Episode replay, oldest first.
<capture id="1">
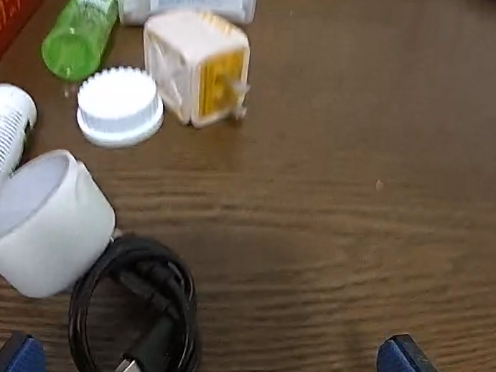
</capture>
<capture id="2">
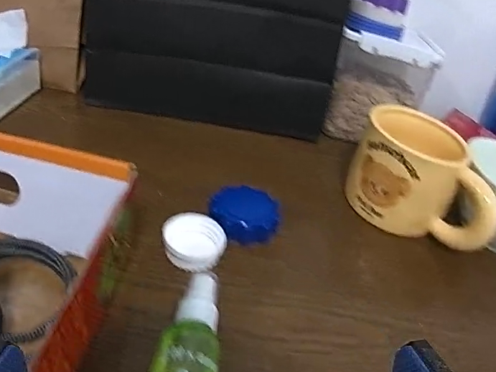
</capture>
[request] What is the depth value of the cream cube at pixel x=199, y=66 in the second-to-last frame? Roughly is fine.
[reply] 7 in, roughly.
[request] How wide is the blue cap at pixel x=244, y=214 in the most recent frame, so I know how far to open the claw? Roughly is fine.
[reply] Best guess: 2 in.
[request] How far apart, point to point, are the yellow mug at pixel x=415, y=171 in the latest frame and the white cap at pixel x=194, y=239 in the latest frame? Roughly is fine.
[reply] It comes to 7 in.
